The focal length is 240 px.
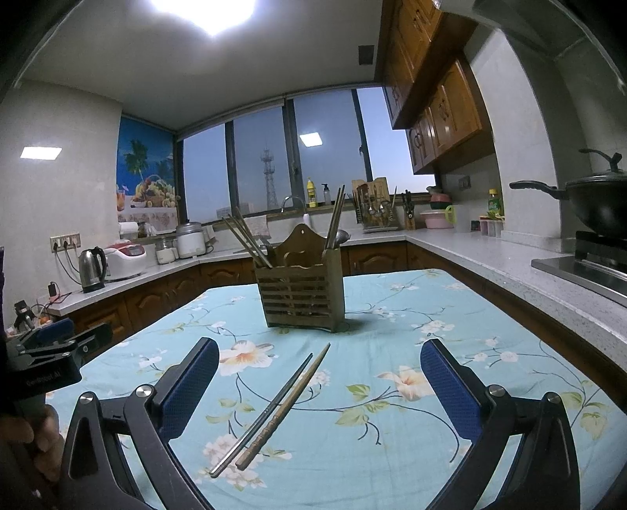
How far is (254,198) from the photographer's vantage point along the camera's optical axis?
2214 millimetres

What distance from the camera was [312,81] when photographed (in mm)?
1759

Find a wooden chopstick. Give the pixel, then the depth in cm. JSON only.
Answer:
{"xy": [285, 406], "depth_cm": 22.8}

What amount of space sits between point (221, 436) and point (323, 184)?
6.559 ft

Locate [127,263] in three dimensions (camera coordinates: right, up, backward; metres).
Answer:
(-1.094, 0.038, -1.064)

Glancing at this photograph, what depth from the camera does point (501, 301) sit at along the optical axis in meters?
0.393

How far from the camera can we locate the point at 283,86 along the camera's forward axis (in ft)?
5.884

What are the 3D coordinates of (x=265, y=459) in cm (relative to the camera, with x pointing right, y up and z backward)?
(-4.5, -16.3, -15.7)

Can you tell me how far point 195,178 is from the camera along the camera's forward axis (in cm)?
226.2

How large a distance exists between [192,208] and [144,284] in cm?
148.7

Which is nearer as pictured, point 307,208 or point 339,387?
point 339,387

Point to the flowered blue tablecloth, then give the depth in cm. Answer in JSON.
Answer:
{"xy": [392, 424], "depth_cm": 18.2}

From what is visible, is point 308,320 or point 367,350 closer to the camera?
point 367,350

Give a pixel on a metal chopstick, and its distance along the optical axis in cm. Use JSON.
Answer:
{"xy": [263, 414], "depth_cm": 21.7}

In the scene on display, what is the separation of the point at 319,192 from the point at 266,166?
0.615 meters

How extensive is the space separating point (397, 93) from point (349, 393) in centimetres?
184.8

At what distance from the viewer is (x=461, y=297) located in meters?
0.442

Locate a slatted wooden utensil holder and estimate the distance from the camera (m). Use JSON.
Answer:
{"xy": [304, 296], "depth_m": 0.411}

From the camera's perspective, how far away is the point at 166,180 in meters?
2.064

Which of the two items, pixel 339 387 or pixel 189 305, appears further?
pixel 189 305

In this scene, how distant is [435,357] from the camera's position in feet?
0.295
